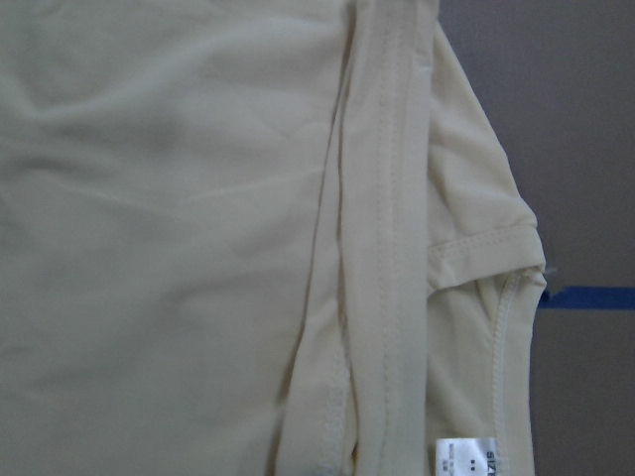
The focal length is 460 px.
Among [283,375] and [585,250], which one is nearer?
[283,375]

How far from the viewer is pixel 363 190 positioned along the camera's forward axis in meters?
0.191

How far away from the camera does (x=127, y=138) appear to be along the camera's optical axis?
18.7 centimetres

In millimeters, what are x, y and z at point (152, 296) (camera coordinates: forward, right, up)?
(172, -62, -22)

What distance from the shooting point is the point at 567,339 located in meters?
0.194

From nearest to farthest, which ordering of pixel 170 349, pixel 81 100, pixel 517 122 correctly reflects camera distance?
1. pixel 170 349
2. pixel 81 100
3. pixel 517 122

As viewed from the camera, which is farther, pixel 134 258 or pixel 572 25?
pixel 572 25

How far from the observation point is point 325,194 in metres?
0.190

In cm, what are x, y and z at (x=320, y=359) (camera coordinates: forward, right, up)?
(17.4, 0.1, -4.7)

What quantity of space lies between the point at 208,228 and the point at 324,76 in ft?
0.278

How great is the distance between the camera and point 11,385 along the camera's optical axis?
0.536ft

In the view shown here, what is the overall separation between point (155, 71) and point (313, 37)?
0.229 feet

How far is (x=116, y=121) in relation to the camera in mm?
188

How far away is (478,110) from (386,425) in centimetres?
13.7

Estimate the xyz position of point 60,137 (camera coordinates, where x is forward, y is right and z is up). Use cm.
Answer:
(18.4, -10.4, 4.0)

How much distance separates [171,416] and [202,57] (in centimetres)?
14.5

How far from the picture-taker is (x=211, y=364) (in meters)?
0.168

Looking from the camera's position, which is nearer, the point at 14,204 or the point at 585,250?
the point at 14,204

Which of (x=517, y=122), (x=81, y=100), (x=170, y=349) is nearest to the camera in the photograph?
(x=170, y=349)

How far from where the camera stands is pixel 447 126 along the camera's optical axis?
0.663 ft

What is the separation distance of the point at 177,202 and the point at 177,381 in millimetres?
69

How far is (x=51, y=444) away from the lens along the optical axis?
15.8 cm

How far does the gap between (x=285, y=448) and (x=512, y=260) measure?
115 millimetres
